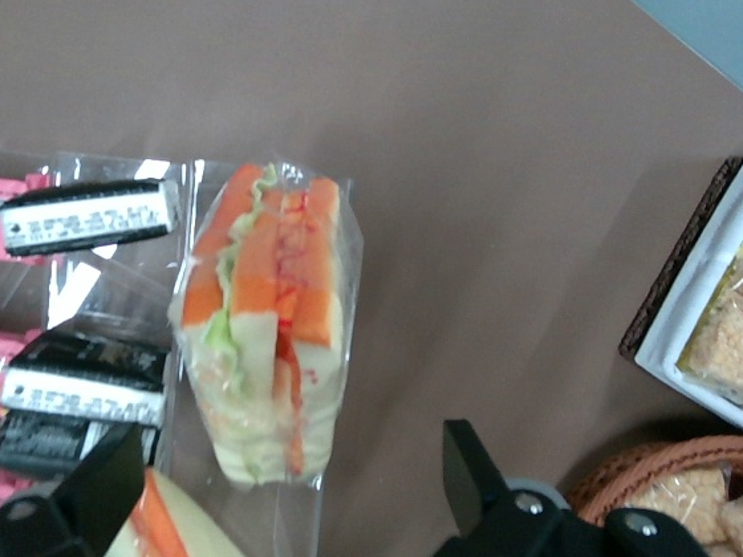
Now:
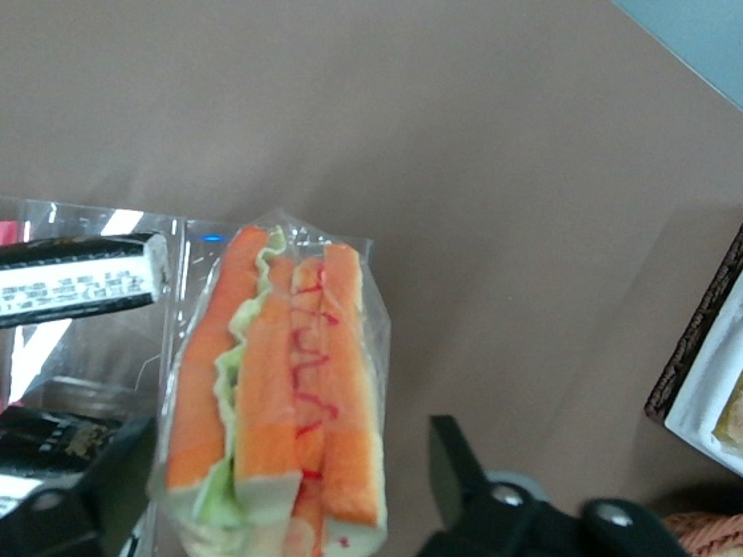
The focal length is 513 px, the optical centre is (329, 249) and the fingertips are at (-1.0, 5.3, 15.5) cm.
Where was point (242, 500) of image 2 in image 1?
[237, 341]
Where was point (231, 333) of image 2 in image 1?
[230, 236]
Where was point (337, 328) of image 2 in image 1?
[314, 234]
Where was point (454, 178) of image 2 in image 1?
[441, 136]
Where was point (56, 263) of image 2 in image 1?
[87, 198]
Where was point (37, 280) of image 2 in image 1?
[72, 213]
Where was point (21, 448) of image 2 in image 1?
[62, 355]
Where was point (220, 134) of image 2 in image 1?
[224, 96]
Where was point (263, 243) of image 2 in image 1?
[258, 176]
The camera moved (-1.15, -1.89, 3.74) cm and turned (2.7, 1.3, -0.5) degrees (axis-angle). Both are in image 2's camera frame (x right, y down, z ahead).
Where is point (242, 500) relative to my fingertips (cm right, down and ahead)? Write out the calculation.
Same point in image 1: (237, 341)
Lens distortion: small
Corrected for the turn = (237, 341) rotated by (-2.7, -1.3, 0.5) degrees = (223, 366)
Disparity in y = 366 - 500 = -134 px
Pixels from centre = 366 - 249 = 117 px
Depth = (focal length × move down - pixels from centre × move ahead) / disparity = (513 × (-1.89) - 117 × 3.74) / (-134) = (-969.57 - 437.58) / (-134) = -1407.15 / (-134) = 10.5 cm
Right of the camera = (x - centre x) × depth / focal length = (242 - 329) × 10.5 / 513 = -1.8 cm
Down from the camera = (y - centre y) × depth / focal length = (500 - 249) × 10.5 / 513 = 5.1 cm
From the fingertips = (right, down, depth) - fingertips = (-1.8, 5.1, 10.5) - (-1.0, 5.3, 15.5) = (-0.8, -0.2, -5.0) cm
Would the fingertips close on that exact spot? maybe
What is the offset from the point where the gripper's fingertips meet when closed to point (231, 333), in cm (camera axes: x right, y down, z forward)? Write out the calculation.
Same point in image 1: (230, 236)
Lens distortion: small
Corrected for the turn = (230, 236) rotated by (-2.7, -1.3, 0.5) degrees = (218, 259)
Disparity in y = 259 - 333 = -74 px
Pixels from centre = 259 - 249 = 10 px
Depth = (focal length × move down - pixels from centre × move ahead) / disparity = (513 × (-1.89) - 10 × 3.74) / (-74) = (-969.57 - 37.4) / (-74) = -1006.97 / (-74) = 13.6 cm
Right of the camera = (x - centre x) × depth / focal length = (231 - 329) × 13.6 / 513 = -2.6 cm
Down from the camera = (y - centre y) × depth / focal length = (333 - 249) × 13.6 / 513 = 2.2 cm
From the fingertips = (right, down, depth) - fingertips = (-2.6, 2.2, 13.6) - (-1.0, 5.3, 15.5) = (-1.6, -3.1, -1.9) cm
Would the fingertips close on that exact spot? no
